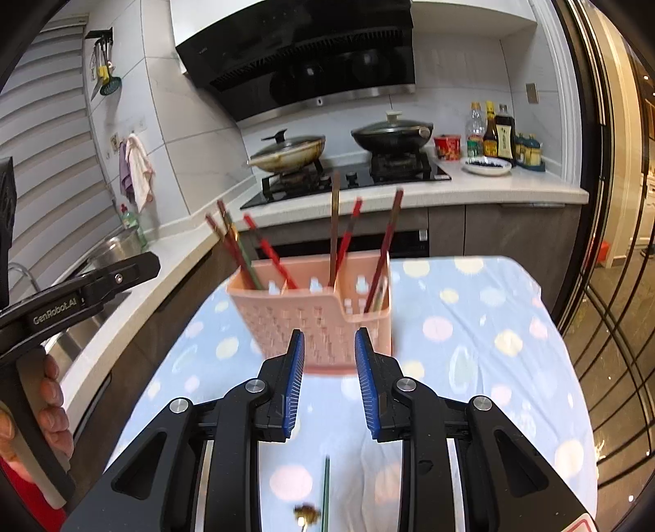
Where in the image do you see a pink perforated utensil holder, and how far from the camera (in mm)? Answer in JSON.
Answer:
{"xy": [294, 319], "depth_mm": 275}

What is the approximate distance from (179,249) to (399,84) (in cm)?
110.8

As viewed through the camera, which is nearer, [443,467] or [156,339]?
[443,467]

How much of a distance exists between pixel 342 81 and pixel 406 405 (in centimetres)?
120.0

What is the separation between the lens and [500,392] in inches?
9.29

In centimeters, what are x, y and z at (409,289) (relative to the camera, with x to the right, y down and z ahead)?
(14.0, 2.6, 43.0)

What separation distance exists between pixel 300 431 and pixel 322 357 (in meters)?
0.100

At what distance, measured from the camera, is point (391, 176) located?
32.65 inches

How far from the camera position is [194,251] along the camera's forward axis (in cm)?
68.2

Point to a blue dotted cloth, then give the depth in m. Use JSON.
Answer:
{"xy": [471, 327], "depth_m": 0.332}

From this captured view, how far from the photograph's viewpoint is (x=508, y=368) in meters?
0.259

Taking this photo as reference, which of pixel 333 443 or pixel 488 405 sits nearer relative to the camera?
pixel 488 405

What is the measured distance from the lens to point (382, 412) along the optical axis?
0.068m

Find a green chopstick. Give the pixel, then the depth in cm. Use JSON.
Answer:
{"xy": [326, 491], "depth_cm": 19.4}

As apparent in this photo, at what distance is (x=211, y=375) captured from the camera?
355 millimetres

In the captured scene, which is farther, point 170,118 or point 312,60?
point 312,60

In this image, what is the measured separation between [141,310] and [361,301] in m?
0.514

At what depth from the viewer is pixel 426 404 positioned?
0.066 metres

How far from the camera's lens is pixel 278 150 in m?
0.850

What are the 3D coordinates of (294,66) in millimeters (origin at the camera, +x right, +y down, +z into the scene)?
(-148, -886, 802)
